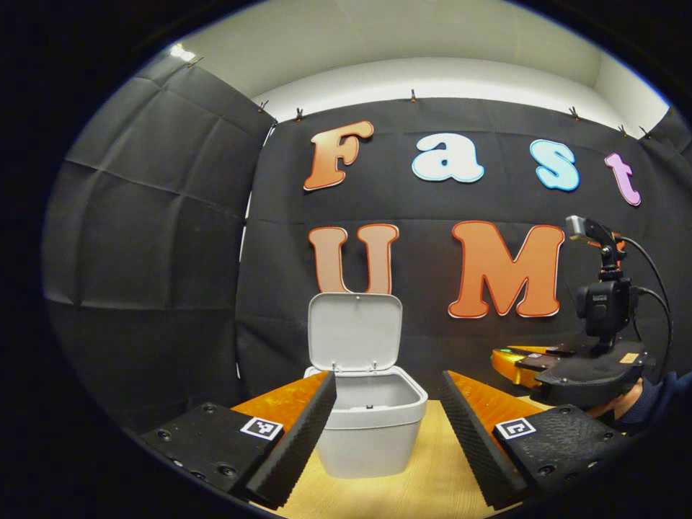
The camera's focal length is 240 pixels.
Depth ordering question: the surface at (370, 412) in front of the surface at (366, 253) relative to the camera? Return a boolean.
True
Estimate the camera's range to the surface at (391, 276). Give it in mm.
737 mm.
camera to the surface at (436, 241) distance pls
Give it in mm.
685 mm.
